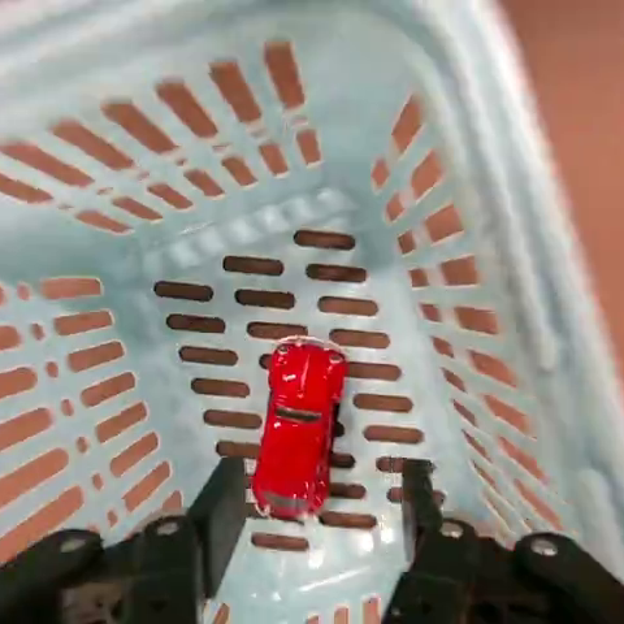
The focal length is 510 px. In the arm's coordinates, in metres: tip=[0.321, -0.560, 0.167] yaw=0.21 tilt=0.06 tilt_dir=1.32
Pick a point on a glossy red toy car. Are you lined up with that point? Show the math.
Glossy red toy car: pixel (302, 428)
Going straight down, the gripper lands at: (335, 392)
Error right in the picture: about -0.018 m
Error up in the picture: about -0.019 m
Picture right, in the arm's axes = (cos(yaw), sin(yaw)) = (cos(0.21), sin(0.21)) = (0.978, 0.208)
Picture up, in the arm's axes = (-sin(yaw), cos(yaw)) = (-0.208, 0.978)
Move = error right * picture right + error up * picture up = -0.018 * (0.978, 0.208) + (-0.019) * (-0.208, 0.978) = (-0.014, -0.022) m
New position = tip + move = (0.321, -0.560) + (-0.014, -0.022) = (0.307, -0.582) m
Distance to move = sqrt((-0.014)^2 + (-0.022)^2) = 0.026 m
Lined up (within 0.02 m)? 0.026 >= 0.02, so no
